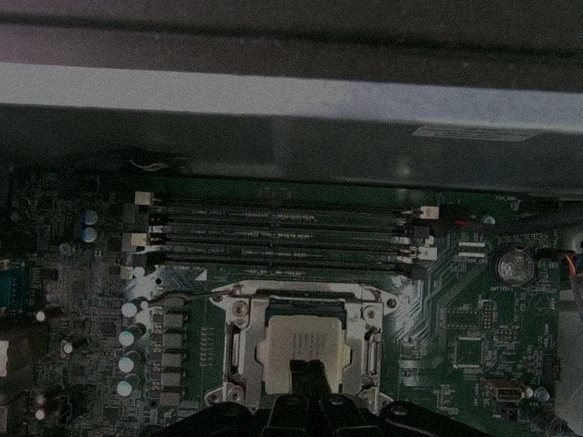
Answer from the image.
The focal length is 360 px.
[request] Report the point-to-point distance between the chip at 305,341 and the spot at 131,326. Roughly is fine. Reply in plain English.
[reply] They're about 93 millimeters apart.
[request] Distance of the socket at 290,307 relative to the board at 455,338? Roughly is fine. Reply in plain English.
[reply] About 94 millimeters, straight-line.
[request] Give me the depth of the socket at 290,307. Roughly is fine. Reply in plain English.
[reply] I'd estimate 190 millimeters.
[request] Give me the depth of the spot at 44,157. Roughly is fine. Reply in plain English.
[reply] Approximately 165 millimeters.
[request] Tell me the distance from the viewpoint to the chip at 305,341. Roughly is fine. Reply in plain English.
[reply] About 187 millimeters from the camera.
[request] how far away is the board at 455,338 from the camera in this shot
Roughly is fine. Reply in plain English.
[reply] The camera is 198 millimeters from the board at 455,338.
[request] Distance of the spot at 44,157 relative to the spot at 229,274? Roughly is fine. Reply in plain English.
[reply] Approximately 104 millimeters.
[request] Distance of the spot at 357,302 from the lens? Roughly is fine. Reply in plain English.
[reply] That's 189 millimeters.
